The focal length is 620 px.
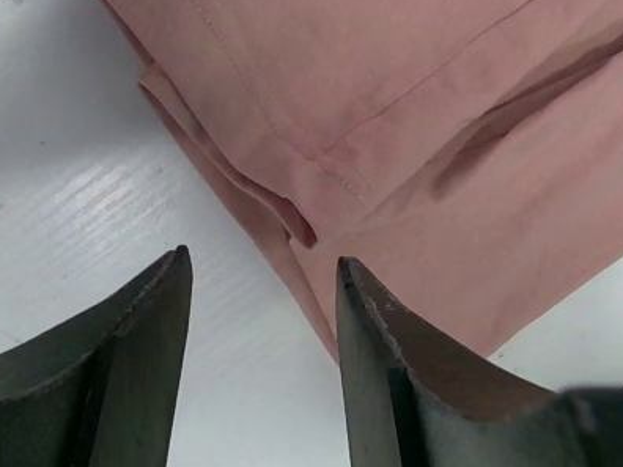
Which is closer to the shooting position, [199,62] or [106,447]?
[106,447]

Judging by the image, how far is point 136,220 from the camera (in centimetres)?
21.2

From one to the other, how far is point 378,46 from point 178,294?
0.123 metres

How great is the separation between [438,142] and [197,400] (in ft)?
0.460

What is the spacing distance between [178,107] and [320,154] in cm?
4.8

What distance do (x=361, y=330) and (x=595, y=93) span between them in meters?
0.183

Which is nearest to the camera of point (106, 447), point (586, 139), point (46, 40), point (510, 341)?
point (106, 447)

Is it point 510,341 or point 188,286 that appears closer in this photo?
point 188,286

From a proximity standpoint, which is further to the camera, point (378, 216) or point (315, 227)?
point (378, 216)

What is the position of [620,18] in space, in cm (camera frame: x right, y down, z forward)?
(12.8, -8.9, 25.3)

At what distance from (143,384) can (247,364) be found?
15.4 cm

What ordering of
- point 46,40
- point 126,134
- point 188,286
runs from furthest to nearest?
point 126,134
point 46,40
point 188,286

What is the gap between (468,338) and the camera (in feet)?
0.946

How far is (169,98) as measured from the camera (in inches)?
7.21

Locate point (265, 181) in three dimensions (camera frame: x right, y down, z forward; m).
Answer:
(-0.015, -0.017, 0.198)

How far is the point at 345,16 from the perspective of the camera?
0.664 ft

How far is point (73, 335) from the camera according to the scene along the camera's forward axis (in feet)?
0.304

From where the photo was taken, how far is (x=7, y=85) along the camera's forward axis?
7.02 inches

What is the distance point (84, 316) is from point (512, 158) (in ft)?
0.609

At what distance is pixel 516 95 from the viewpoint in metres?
0.243

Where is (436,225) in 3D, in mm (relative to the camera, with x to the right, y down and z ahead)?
(51, -4, 256)

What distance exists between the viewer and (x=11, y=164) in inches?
7.40

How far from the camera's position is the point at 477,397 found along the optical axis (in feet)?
0.236
